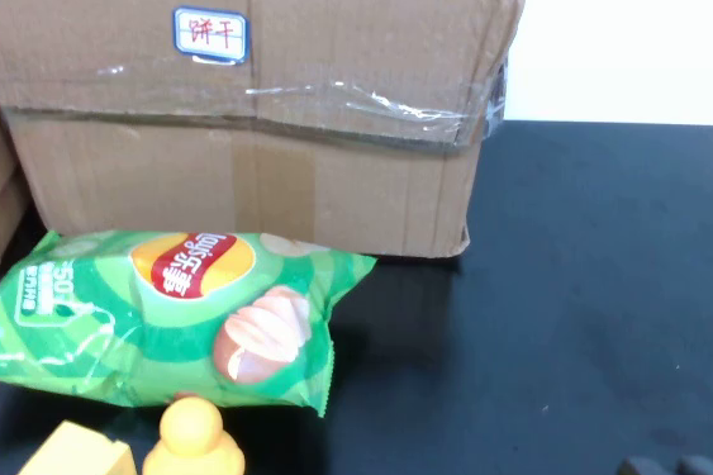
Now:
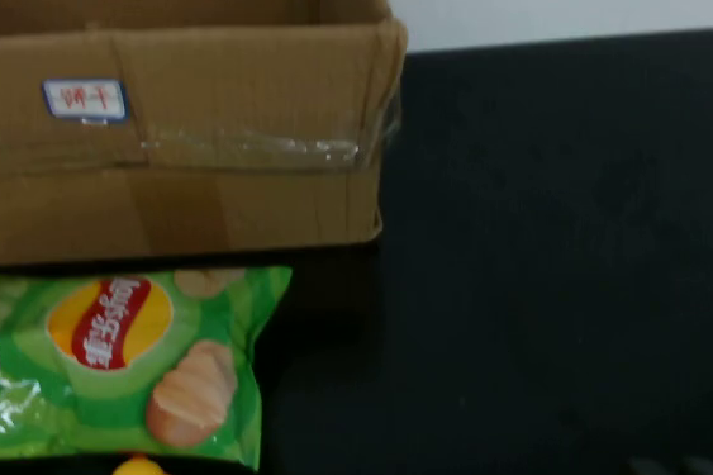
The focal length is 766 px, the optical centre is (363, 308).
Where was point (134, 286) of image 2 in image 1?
[220, 238]
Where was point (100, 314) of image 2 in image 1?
[184, 252]
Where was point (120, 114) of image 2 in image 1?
[240, 55]
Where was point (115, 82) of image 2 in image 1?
[242, 18]
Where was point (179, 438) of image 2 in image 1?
[243, 372]
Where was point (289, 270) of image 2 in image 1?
[372, 259]
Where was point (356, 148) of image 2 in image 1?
[459, 121]
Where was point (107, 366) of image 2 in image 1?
[183, 294]
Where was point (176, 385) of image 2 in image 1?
[249, 319]
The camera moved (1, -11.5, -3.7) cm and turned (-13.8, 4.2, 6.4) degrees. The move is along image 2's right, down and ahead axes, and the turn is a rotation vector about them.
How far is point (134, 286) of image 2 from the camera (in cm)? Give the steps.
Same point in image 1: (220, 238)
Lens distortion: small
Corrected for the turn = (220, 238) rotated by (13.8, -4.2, -6.4) degrees = (134, 63)
Parallax in y = 63 − 286 = -223 px
Pixels from centre = 63 − 308 = -245 px
Depth = (focal length × move down − pixels from centre × move ahead) ÷ parallax = (766 × (-11.5) − (-245) × (-3.7)) ÷ (-223) = (-8809 − 906.5) ÷ (-223) = -9715.5 ÷ (-223) = 43.6 cm
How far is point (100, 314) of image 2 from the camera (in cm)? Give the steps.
Same point in image 1: (184, 252)
Lens distortion: small
Corrected for the turn = (184, 252) rotated by (13.8, -4.2, -6.4) degrees = (98, 82)
Parallax in y = 82 − 314 = -232 px
Pixels from centre = 82 − 308 = -226 px
Depth = (focal length × move down − pixels from centre × move ahead) ÷ parallax = (766 × (-11.5) − (-226) × (-3.7)) ÷ (-232) = (-8809 − 836.2) ÷ (-232) = -9645.2 ÷ (-232) = 41.6 cm
